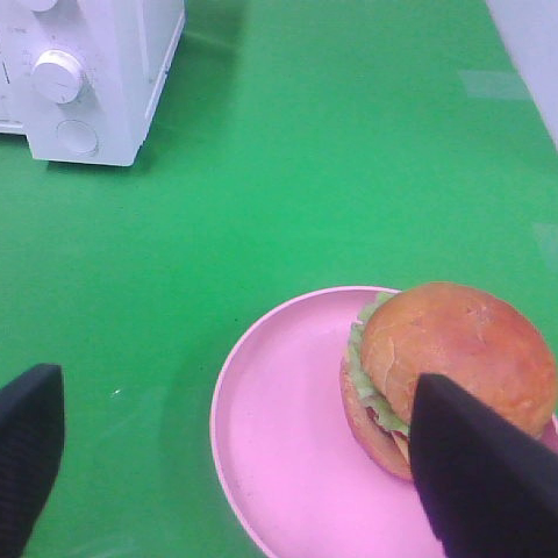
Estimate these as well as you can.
**Question:** What is the remaining forward travel for the fingers to reach the pink plate at (x=279, y=464)?
(A) 62 cm
(B) 111 cm
(C) 19 cm
(D) 34 cm
**Answer:** (C)

**Question:** What translation, sideways and vertical only, points the jaws at the pink plate at (x=279, y=464)?
(A) 3 cm right, then 18 cm up
(B) 3 cm right, then 18 cm down
(C) 3 cm left, then 18 cm down
(D) 3 cm left, then 18 cm up
**Answer:** (B)

